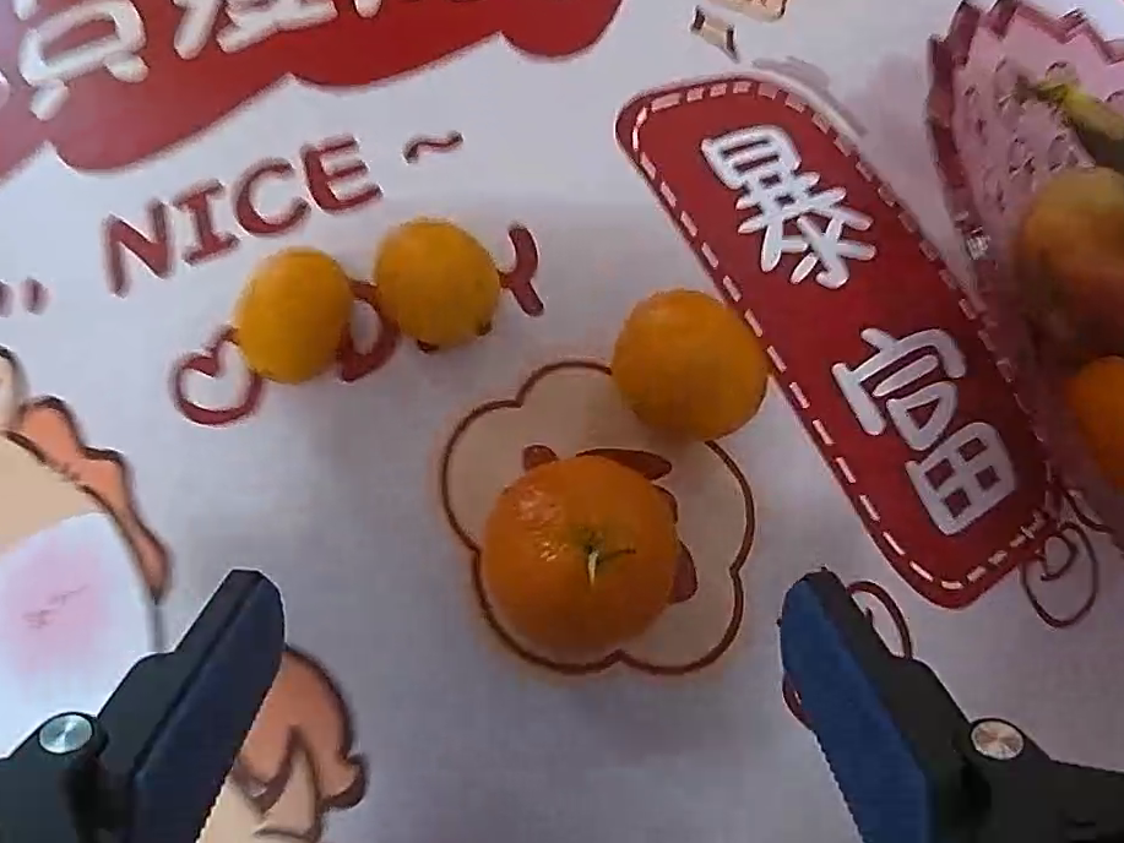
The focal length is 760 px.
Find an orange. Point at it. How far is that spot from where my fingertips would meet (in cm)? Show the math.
Where the fingertips would meet: at (521, 581), depth ~ 13.1 cm
Orange: at (577, 547), depth ~ 15.4 cm
Forward = object depth - fingertip depth = 15.4 - 13.1 = 2.3 cm
Right of the fingertips ~ 1.2 cm
Down from the fingertips ~ -0.1 cm
Straight-line distance = sqrt(forward**2 + right**2 + down**2) = sqrt(2.3**2 + 1.2**2 + (-0.1)**2) = 2.6 cm
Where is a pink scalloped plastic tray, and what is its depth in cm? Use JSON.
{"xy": [1006, 153], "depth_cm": 23.7}
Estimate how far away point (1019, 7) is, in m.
0.22
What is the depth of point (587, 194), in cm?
24.0
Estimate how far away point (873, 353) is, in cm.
22.6
